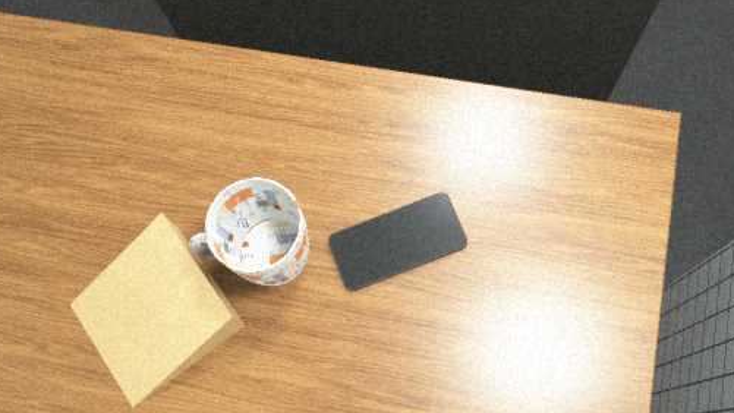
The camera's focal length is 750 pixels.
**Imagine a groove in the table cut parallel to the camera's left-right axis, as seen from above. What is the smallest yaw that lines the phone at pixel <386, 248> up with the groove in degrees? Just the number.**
21

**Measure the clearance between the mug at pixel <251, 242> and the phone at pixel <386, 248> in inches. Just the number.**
0.9

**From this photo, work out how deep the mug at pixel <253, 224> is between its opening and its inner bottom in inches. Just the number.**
4.3

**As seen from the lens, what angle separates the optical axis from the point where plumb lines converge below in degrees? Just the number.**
19

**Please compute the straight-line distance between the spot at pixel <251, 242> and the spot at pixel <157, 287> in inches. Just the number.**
4.6

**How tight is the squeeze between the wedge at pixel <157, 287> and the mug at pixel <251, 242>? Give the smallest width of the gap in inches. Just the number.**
0.2

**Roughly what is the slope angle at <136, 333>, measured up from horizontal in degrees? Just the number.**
21

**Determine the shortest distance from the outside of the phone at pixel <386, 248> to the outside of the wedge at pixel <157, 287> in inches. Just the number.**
4.7

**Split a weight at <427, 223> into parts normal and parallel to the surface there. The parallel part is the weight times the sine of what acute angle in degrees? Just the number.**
0

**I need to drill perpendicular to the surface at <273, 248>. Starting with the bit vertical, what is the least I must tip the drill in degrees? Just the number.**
0

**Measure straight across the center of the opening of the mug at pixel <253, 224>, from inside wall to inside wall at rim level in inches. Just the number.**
3.7

